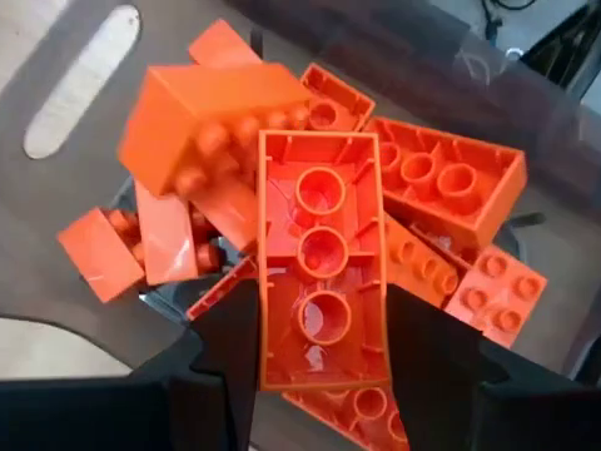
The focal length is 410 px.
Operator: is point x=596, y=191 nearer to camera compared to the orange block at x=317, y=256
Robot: no
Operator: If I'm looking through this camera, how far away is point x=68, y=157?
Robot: The depth is 18.8 centimeters.
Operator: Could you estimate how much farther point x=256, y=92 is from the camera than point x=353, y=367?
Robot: Approximately 2.7 centimeters.
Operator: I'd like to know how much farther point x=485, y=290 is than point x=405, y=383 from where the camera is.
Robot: I'd say 7.5 centimeters.
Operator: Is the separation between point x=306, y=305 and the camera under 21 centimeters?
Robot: yes
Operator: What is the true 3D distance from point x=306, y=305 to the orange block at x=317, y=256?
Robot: It's about 1.3 centimeters.
